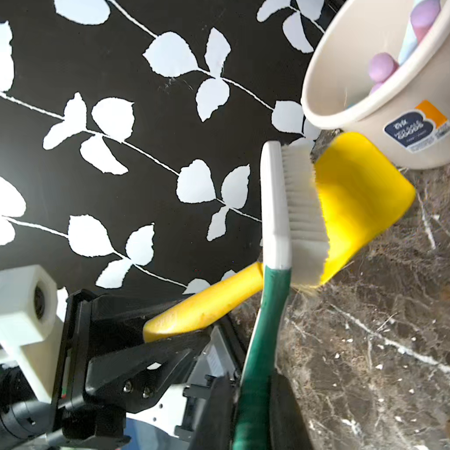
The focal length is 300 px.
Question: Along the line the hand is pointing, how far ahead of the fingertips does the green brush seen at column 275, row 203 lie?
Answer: 6.6 centimetres

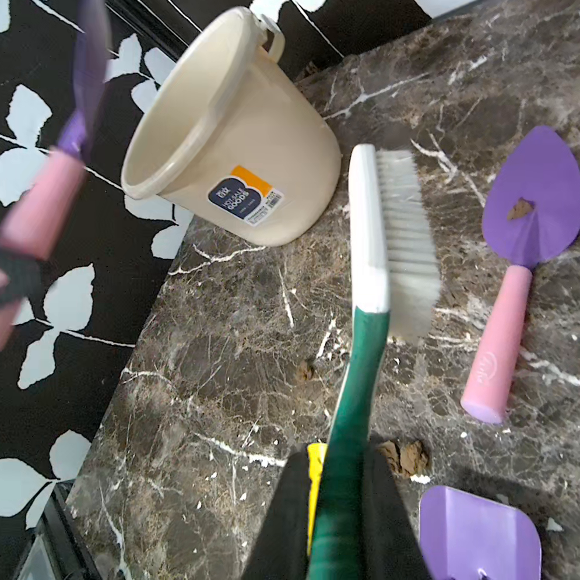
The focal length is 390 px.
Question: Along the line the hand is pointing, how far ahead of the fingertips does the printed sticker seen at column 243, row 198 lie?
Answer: 31.7 centimetres

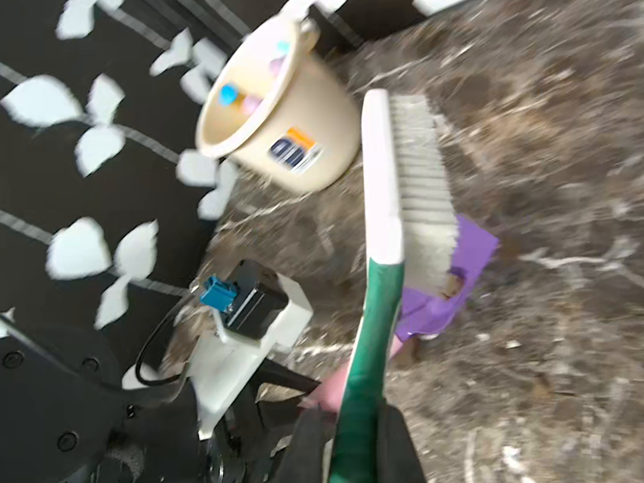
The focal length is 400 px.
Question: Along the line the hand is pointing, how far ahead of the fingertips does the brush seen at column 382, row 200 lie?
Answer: 5.3 centimetres

